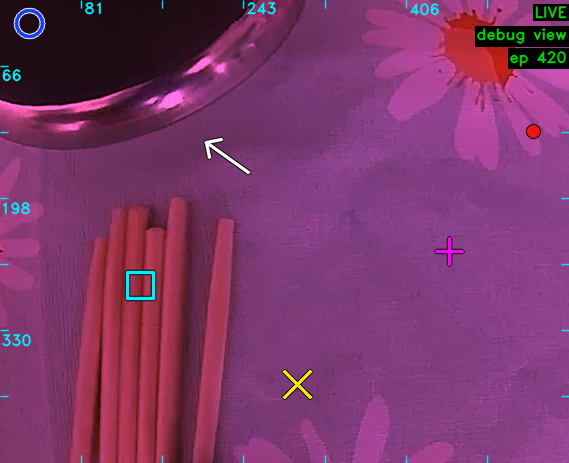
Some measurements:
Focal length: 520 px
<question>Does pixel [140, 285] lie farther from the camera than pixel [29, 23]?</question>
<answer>yep</answer>
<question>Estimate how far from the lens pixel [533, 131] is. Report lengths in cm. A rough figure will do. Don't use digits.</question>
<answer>thirteen centimetres</answer>
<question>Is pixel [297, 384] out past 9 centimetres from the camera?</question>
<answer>yep</answer>
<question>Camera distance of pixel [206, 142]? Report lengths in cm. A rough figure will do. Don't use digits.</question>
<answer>thirteen centimetres</answer>
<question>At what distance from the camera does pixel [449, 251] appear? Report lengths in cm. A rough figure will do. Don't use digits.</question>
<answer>twelve centimetres</answer>
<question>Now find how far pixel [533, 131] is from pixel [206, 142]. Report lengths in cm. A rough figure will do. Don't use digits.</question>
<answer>nine centimetres</answer>
